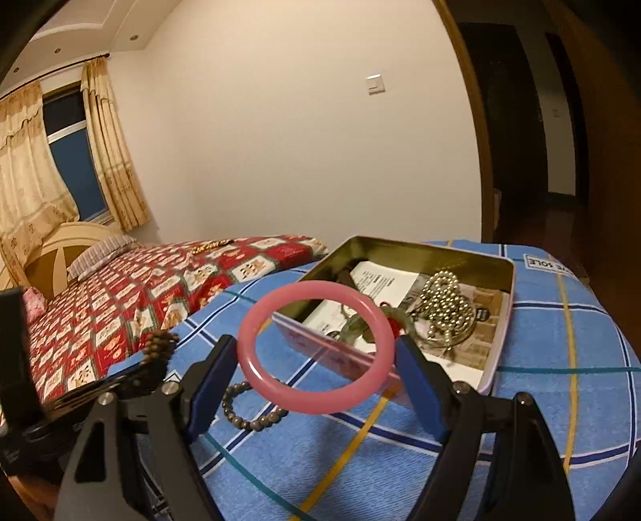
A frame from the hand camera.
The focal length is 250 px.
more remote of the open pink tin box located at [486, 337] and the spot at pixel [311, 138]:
The spot at pixel [311, 138]
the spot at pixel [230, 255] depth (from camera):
53.7 cm
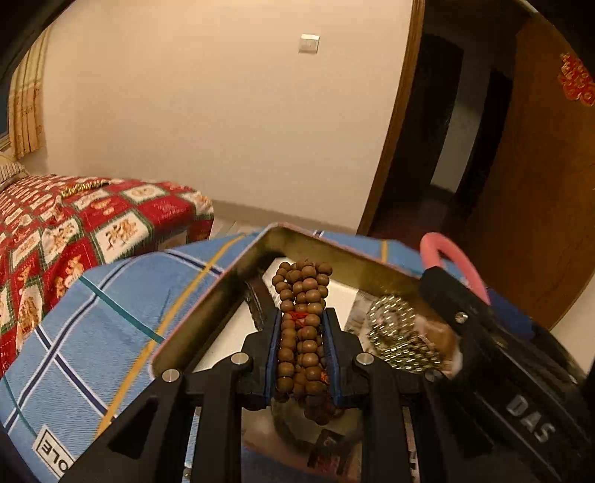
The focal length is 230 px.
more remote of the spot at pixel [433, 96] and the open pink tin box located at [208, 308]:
The spot at pixel [433, 96]
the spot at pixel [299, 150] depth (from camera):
107.2 cm
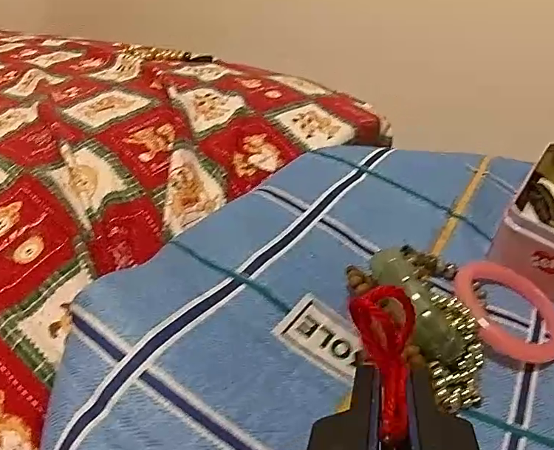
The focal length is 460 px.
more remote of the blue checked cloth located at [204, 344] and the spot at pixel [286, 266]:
The spot at pixel [286, 266]
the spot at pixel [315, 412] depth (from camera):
18.1 cm
